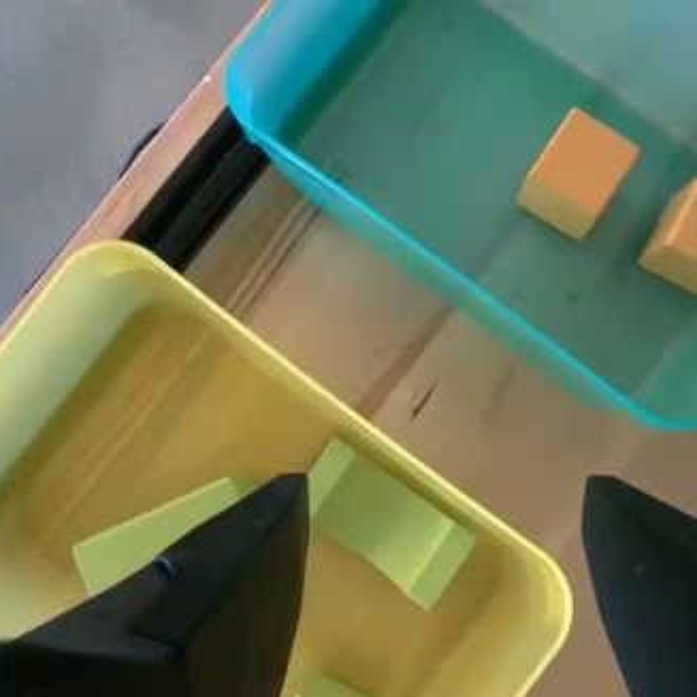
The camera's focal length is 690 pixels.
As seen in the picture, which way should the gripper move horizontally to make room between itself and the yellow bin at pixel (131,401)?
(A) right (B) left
A

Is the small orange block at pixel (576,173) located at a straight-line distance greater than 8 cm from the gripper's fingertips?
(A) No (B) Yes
B

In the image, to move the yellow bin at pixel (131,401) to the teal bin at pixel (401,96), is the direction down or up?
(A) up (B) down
A

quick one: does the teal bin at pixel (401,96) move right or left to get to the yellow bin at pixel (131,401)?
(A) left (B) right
A

